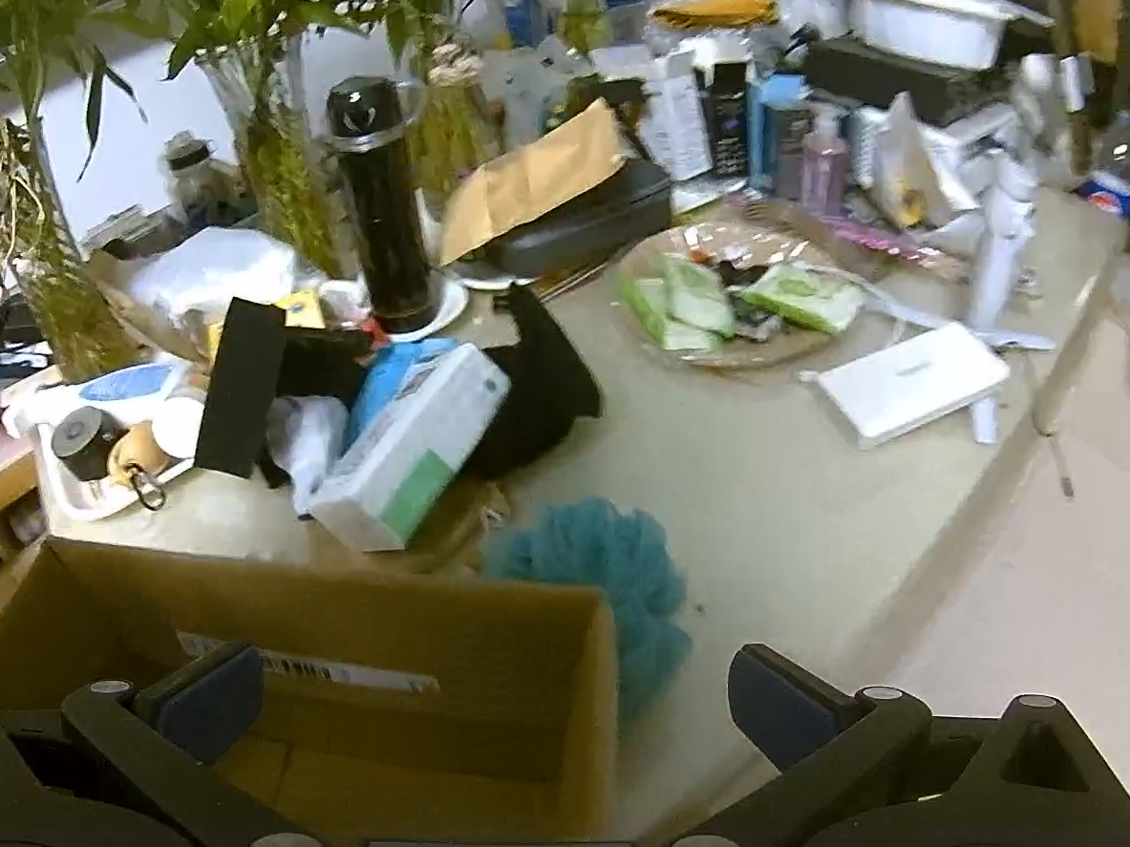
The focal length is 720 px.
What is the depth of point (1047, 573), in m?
0.873
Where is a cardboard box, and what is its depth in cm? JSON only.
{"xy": [425, 707], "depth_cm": 29.8}
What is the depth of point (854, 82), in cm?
71.8
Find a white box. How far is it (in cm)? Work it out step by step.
Position in the image: (410, 453)
Edges: (344, 543), (479, 350)
Size in the image = sqrt((479 - 344)^2 + (543 - 350)^2) = 236 px
True size: about 15.3 cm
Distance = focal length * true size / size in the image = 720 * 15.3 / 236 = 46.7 cm
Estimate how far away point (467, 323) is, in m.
0.681
